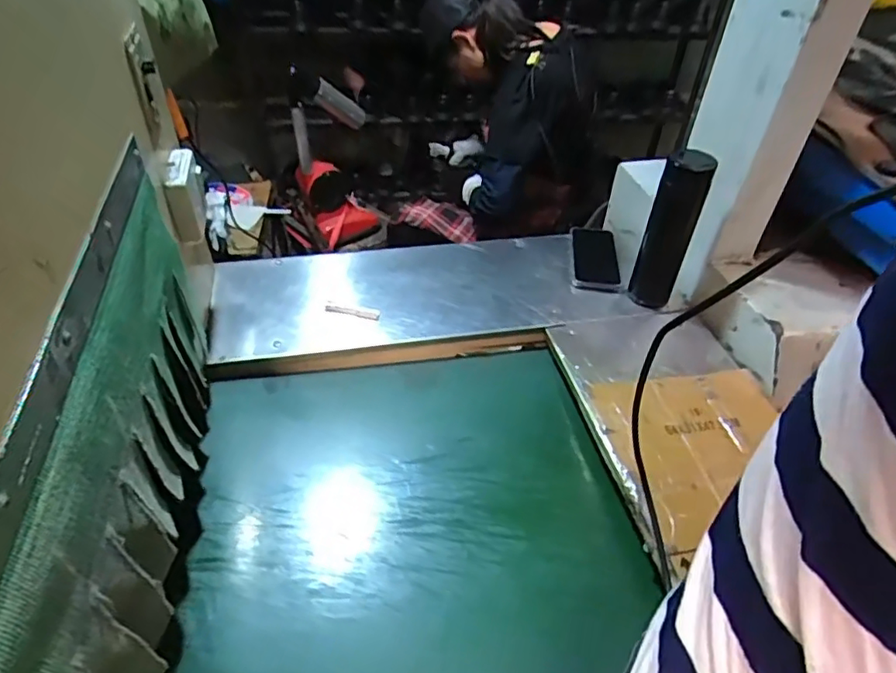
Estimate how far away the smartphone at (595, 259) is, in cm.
98.6
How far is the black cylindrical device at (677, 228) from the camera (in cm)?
84.2
